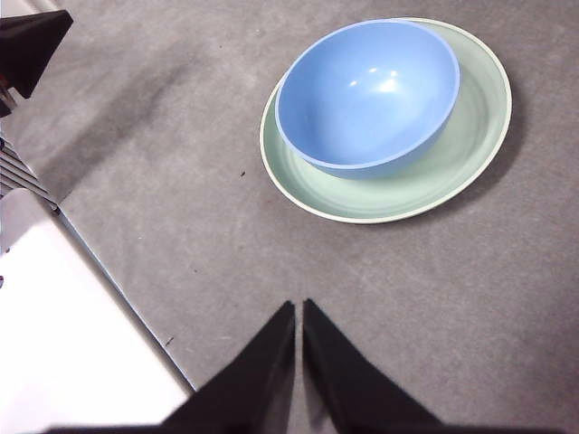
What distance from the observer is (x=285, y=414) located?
0.10 metres

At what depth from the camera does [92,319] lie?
0.36 m

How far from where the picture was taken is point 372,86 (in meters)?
0.35

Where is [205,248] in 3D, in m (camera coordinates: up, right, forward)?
(-0.029, -0.080, 0.357)

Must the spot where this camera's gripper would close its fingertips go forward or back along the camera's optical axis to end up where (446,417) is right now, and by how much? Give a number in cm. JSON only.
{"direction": "forward", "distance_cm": 12.5}

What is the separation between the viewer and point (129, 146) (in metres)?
0.44

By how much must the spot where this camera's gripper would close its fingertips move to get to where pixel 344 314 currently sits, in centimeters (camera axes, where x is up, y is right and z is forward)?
(-4.2, 3.3, 17.1)

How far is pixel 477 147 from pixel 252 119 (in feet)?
0.68

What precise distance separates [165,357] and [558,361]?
27.4cm

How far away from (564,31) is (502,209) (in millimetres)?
172

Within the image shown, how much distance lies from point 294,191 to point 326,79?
10.1 centimetres

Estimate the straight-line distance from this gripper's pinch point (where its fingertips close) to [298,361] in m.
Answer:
0.18

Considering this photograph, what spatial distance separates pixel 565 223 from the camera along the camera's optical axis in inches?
10.77

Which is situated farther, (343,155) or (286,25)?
(286,25)

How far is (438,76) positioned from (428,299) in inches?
6.47

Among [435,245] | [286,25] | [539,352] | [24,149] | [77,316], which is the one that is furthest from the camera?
[24,149]

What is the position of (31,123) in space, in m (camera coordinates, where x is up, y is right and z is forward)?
(0.118, -0.338, 0.522)

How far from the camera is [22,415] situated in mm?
343

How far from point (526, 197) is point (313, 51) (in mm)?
197

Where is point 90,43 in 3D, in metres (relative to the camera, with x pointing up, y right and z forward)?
(0.233, -0.279, 0.555)

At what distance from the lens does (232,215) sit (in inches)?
14.29

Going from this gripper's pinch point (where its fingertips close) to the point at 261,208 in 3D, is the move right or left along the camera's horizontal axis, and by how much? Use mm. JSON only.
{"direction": "left", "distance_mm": 32}

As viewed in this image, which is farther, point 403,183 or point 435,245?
point 403,183

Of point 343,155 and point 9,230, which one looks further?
point 9,230

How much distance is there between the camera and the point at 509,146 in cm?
30.9

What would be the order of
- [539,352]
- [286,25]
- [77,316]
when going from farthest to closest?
[286,25] → [77,316] → [539,352]

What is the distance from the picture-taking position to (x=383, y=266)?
300 millimetres
